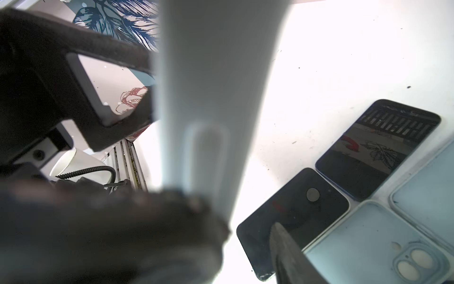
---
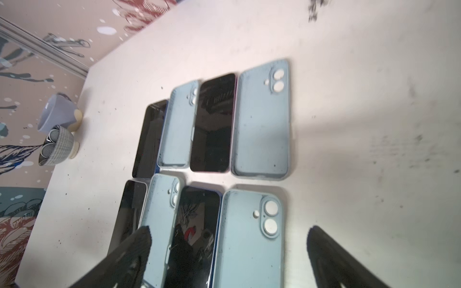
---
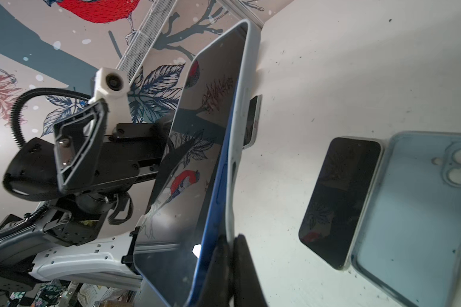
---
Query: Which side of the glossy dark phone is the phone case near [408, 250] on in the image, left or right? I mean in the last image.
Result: right
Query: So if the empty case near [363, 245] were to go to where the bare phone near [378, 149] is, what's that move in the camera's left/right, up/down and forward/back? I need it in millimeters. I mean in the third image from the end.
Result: right: 52 mm, up: 97 mm, forward: 36 mm
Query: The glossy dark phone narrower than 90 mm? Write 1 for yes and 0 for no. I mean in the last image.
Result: 1
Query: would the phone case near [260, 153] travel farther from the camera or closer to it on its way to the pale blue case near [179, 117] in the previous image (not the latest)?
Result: farther
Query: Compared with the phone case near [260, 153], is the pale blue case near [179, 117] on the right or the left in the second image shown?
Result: left
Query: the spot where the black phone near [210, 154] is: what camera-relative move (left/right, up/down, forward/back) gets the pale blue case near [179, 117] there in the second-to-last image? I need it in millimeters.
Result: right: 63 mm, down: 59 mm, back: 60 mm
